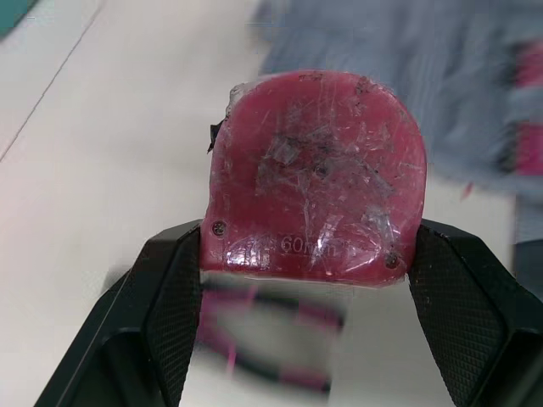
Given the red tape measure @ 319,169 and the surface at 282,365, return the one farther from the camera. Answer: surface at 282,365
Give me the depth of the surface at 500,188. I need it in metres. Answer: 0.229
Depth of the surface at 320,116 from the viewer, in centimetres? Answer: 9.0
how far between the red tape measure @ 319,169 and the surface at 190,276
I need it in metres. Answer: 0.043
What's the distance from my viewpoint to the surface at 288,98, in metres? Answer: 0.091
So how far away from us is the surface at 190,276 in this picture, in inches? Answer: 3.3
